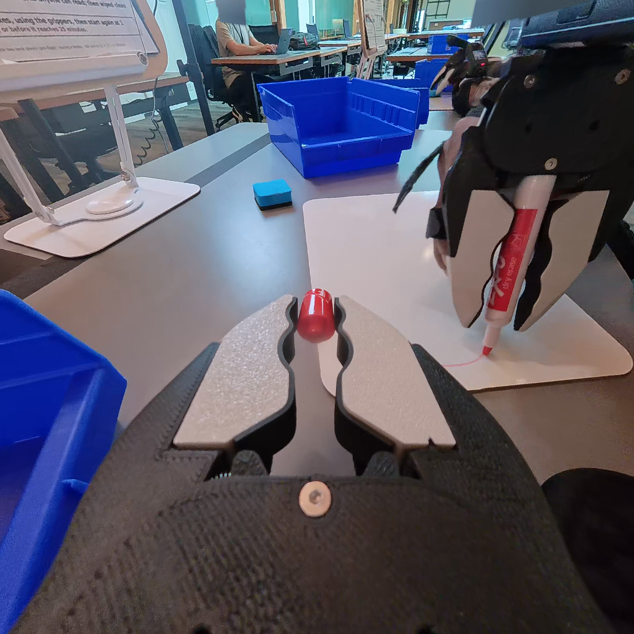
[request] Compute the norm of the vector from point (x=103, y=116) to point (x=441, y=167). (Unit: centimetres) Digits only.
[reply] 199.6
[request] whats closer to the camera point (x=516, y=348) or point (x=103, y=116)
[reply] point (x=516, y=348)
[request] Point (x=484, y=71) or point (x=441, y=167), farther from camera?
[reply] point (x=484, y=71)
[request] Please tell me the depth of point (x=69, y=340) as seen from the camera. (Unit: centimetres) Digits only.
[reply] 13.5
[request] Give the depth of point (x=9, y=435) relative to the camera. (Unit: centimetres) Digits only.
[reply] 16.3
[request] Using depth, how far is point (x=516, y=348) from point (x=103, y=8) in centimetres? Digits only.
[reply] 55.9
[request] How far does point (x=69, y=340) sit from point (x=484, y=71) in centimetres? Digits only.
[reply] 120.8
